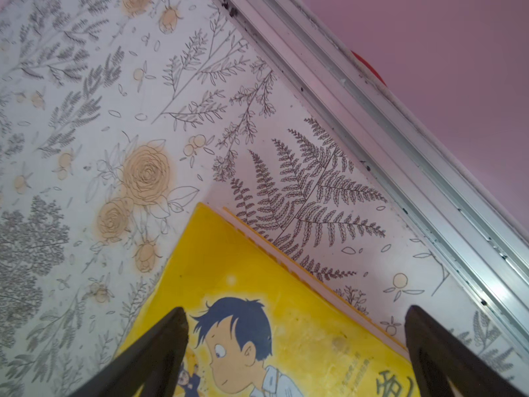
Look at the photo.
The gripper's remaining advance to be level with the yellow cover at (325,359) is 0.007m.
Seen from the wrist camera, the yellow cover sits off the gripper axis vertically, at 0.039m down.
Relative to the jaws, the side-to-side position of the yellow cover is 0.015m to the right.
